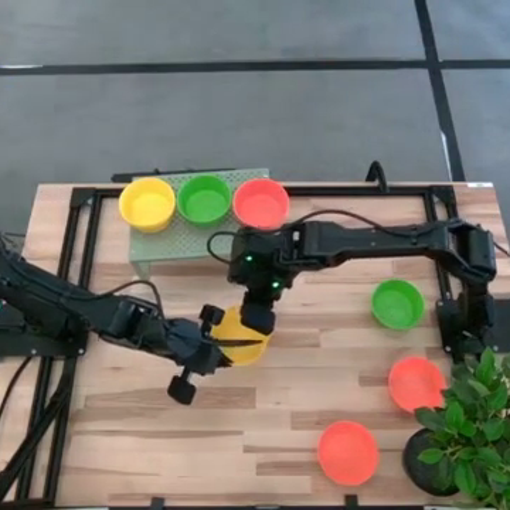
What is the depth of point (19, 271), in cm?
67.0
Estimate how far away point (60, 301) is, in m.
0.694
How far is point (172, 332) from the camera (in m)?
0.707
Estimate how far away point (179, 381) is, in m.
0.823
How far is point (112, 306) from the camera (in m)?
0.731
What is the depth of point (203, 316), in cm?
85.4
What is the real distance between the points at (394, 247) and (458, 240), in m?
0.120
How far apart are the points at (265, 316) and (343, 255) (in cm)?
18.2
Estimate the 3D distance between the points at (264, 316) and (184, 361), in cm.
15.9
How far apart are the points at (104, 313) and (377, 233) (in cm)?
45.2
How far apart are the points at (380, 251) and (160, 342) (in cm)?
37.4
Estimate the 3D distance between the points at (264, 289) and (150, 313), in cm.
20.9
